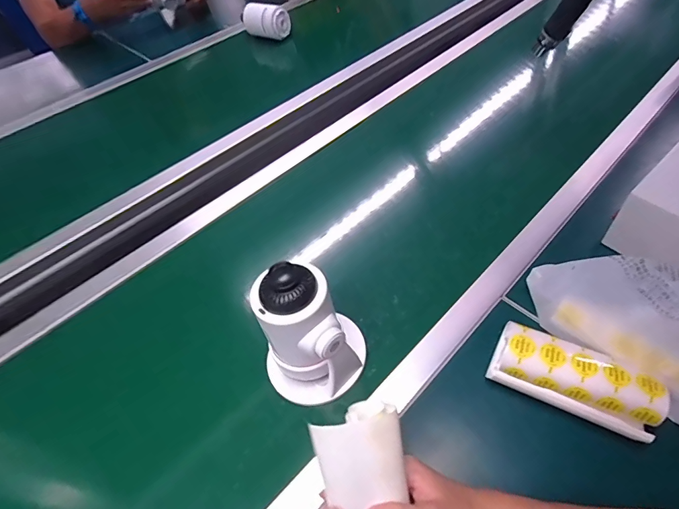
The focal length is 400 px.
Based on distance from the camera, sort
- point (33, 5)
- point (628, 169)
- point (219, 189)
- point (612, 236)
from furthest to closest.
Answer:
1. point (33, 5)
2. point (219, 189)
3. point (628, 169)
4. point (612, 236)

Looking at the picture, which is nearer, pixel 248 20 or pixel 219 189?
pixel 219 189

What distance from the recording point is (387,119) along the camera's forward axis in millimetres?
1251

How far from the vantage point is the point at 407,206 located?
0.668 meters

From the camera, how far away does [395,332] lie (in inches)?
20.68

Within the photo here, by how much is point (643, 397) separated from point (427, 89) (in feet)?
3.133

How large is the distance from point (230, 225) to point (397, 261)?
1040mm

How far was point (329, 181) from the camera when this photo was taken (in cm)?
148.6

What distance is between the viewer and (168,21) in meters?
1.634

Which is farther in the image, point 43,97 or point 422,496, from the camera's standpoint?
point 43,97

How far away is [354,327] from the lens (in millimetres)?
531

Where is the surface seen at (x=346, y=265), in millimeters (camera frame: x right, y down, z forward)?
(13, 17, 606)

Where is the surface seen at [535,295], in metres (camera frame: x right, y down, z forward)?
(0.252, 0.053, 0.488)

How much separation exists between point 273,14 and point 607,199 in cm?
94.8

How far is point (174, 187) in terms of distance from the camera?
3.079ft

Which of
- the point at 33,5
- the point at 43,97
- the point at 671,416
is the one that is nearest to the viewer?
the point at 671,416

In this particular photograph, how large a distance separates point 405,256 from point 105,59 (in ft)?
4.421

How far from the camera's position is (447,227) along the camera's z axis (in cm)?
64.2

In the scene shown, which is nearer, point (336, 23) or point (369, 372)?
point (369, 372)

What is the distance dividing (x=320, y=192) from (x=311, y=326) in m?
1.146

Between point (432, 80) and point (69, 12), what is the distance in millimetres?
1079

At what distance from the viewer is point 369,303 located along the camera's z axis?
0.558 meters

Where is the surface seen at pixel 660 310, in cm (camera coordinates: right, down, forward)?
(38.3, 6.7, 43.8)
